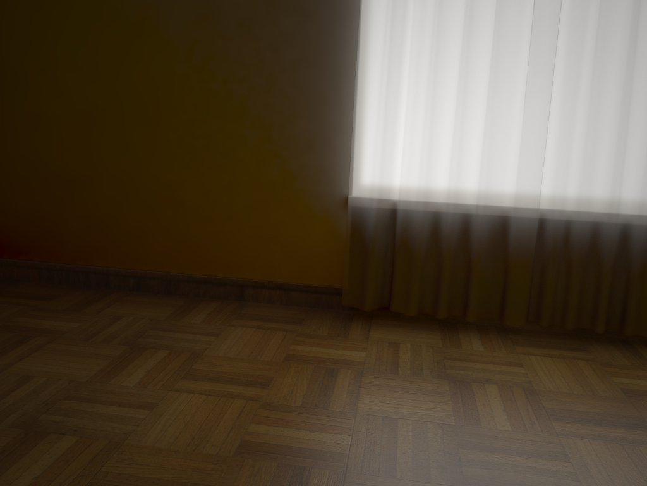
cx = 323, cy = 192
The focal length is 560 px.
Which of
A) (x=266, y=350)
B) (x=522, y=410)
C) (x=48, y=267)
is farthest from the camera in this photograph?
(x=48, y=267)

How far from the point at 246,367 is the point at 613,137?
1506mm

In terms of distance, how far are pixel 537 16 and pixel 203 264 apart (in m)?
1.62

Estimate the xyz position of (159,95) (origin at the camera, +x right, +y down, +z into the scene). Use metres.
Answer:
(-0.68, -0.40, 2.32)

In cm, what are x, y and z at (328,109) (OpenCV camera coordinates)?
(2, -33, 222)

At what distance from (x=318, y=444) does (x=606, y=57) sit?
1608mm

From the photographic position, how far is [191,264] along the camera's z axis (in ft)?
7.82

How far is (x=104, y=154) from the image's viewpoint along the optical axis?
238 cm

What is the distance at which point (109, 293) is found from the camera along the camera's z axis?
2388 millimetres

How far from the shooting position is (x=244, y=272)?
2.35m

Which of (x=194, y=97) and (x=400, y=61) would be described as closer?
(x=400, y=61)

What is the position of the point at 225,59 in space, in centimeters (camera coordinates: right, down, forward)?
(-40, -54, 226)

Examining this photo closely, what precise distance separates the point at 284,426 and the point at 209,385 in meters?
0.31

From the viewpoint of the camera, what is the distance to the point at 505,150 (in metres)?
2.08

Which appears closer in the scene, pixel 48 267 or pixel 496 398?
pixel 496 398

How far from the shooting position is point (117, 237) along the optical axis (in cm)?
242

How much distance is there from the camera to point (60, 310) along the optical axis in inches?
85.2

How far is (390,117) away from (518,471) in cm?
126

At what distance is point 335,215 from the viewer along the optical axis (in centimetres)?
227

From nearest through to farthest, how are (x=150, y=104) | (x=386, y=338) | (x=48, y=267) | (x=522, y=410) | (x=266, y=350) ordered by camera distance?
(x=522, y=410) < (x=266, y=350) < (x=386, y=338) < (x=150, y=104) < (x=48, y=267)

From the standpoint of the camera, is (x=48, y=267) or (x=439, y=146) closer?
(x=439, y=146)

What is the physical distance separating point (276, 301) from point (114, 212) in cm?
80

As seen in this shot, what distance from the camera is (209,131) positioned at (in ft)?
7.56
